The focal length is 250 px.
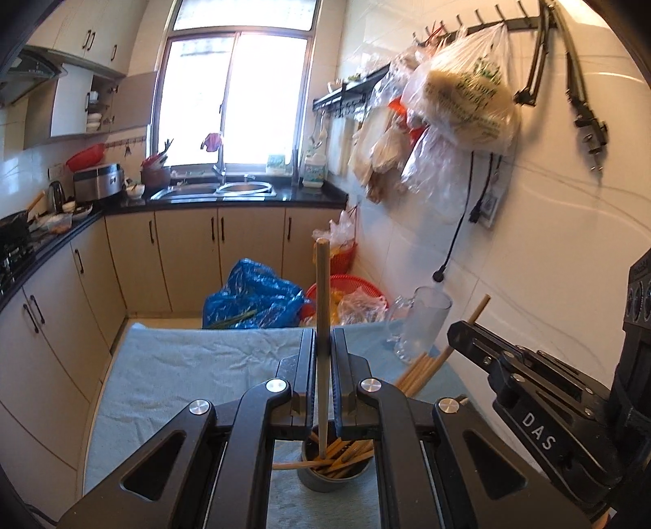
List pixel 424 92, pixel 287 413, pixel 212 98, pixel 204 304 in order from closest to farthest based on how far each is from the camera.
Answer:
pixel 287 413, pixel 424 92, pixel 204 304, pixel 212 98

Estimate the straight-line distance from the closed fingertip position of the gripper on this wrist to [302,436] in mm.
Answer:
67

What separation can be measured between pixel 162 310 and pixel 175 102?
1.52 meters

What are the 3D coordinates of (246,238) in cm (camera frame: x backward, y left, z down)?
(-132.6, 42.5, -18.1)

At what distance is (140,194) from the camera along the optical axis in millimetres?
1163

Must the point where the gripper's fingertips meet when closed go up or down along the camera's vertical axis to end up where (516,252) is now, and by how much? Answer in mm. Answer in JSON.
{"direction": "up", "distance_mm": 77}

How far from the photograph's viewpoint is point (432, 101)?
0.39 metres

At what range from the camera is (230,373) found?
407 millimetres

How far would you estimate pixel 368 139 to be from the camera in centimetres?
94.6

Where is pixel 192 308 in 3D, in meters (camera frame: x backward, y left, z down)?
(-1.432, 0.840, 0.239)

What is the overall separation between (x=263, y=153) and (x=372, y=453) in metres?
1.89

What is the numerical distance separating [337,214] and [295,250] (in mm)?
324

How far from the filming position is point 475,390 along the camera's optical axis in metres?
0.53

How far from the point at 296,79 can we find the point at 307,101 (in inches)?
9.43

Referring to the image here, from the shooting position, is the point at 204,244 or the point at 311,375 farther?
the point at 204,244

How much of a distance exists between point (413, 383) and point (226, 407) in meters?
0.21

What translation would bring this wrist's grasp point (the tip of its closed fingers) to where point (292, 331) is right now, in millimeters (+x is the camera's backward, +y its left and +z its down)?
(-405, 68, 96)

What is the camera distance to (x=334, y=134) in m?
1.44

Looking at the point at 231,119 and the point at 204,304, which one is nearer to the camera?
the point at 204,304

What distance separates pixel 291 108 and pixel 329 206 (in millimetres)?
929

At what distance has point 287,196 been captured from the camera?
137.0 centimetres

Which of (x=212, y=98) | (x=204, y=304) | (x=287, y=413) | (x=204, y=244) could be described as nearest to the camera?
(x=287, y=413)

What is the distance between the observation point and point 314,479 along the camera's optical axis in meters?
0.22

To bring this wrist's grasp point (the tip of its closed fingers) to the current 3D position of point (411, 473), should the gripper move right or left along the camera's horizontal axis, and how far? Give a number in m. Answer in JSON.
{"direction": "right", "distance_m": 0.021}

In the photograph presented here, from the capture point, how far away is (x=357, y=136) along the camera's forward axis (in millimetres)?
1054

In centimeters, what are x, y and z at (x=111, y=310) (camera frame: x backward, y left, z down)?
(-109.2, 127.9, 23.8)
